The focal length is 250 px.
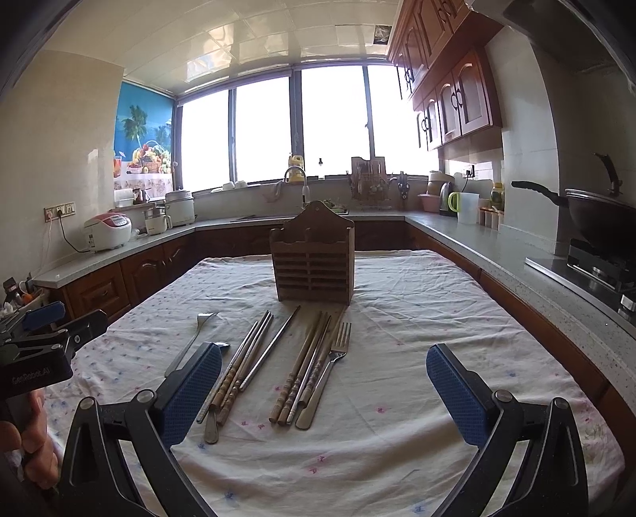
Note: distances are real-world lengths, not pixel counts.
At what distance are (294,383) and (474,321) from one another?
0.976 ft

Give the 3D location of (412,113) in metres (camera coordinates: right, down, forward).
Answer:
(0.774, -1.377, 1.683)

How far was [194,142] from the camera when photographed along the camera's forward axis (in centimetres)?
207.1

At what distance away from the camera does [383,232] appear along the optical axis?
1.446 m

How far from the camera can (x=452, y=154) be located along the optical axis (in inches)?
62.01

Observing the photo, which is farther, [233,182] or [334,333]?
[233,182]

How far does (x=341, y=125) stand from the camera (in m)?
1.929

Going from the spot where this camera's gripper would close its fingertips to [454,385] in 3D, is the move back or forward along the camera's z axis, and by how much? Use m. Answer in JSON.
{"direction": "back", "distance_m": 0.053}

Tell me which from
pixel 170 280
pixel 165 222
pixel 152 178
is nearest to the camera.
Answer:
pixel 170 280

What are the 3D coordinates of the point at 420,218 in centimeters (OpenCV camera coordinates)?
(55.2, -30.8, 129.0)

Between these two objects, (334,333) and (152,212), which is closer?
(334,333)

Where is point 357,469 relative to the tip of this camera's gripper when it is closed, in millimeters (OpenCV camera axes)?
(26, 120, 18)

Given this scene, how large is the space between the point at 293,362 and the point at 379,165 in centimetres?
175.8

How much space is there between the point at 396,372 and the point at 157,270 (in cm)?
141.7

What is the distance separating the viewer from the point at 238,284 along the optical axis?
0.569 meters

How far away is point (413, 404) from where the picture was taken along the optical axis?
21.1 centimetres

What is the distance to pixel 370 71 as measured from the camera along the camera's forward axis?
67.35 inches

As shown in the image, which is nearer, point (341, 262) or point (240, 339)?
point (240, 339)

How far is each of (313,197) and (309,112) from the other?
87.1 centimetres

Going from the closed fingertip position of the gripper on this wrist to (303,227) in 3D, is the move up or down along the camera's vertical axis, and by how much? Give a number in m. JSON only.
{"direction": "up", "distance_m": 0.126}

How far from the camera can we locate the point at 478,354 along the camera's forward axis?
0.873ft

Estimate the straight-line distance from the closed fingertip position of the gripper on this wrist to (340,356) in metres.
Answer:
0.187

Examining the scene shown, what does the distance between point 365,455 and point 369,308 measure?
28.4cm

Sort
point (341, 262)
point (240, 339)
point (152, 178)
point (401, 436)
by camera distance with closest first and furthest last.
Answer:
point (401, 436), point (240, 339), point (341, 262), point (152, 178)

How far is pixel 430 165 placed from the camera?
6.307 ft

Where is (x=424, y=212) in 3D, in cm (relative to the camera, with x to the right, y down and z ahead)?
(71.7, -42.7, 159.7)

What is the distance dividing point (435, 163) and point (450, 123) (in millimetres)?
901
